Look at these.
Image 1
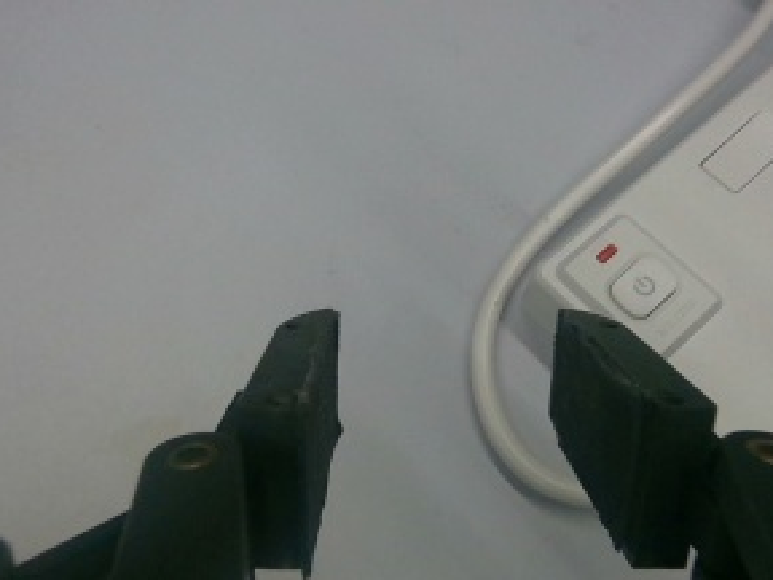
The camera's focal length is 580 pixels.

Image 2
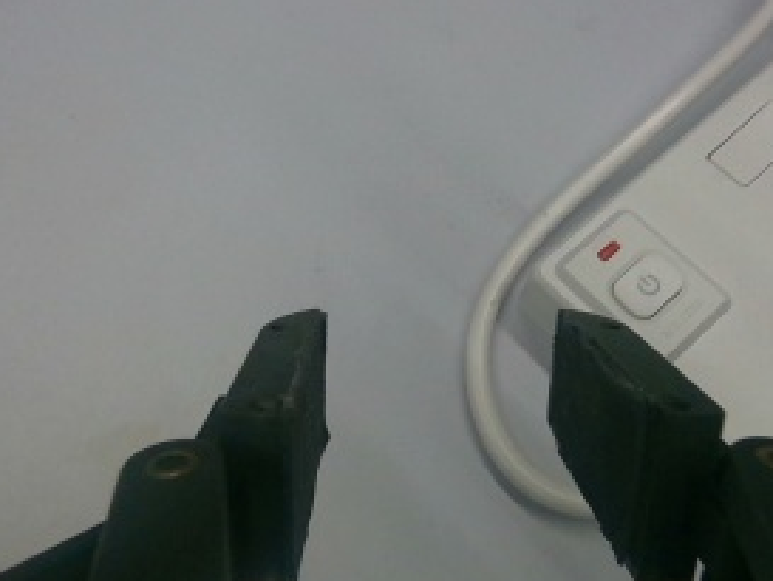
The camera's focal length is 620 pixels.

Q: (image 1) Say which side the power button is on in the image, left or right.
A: right
